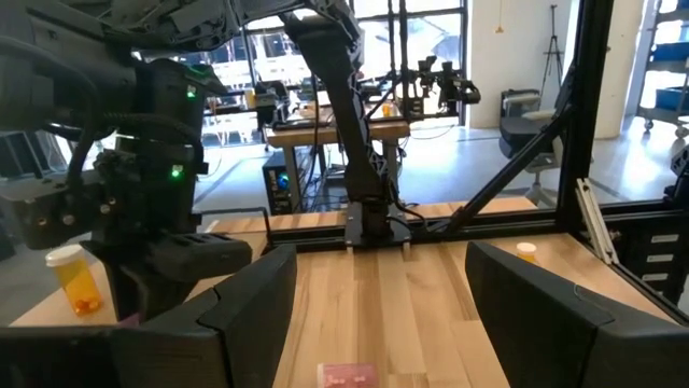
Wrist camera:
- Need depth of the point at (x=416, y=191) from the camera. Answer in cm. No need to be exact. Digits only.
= 295
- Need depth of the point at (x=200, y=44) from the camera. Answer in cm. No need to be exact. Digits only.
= 25
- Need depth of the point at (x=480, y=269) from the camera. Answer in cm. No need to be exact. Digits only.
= 10
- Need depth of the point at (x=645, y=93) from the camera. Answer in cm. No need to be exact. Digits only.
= 385
